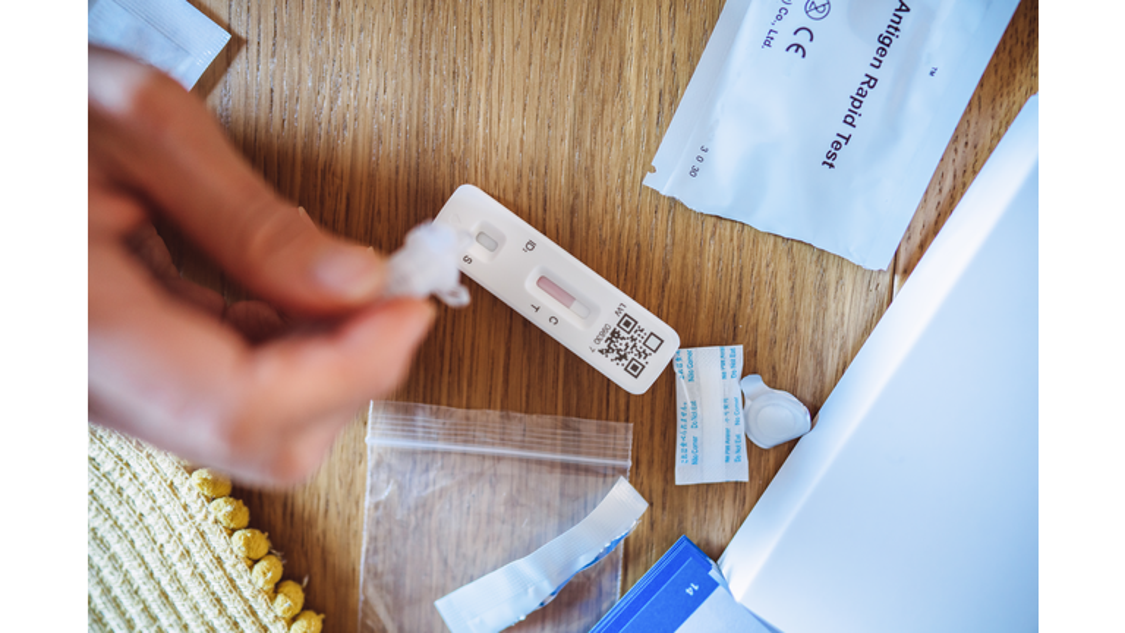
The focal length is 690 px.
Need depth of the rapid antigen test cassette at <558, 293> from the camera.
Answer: 17.7 cm
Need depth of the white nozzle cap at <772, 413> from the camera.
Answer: 17.3 cm
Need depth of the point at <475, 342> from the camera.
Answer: 18.3 cm
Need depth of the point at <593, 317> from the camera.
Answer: 17.7 cm
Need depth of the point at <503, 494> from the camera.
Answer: 18.5 cm
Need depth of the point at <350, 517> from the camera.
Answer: 18.3 cm
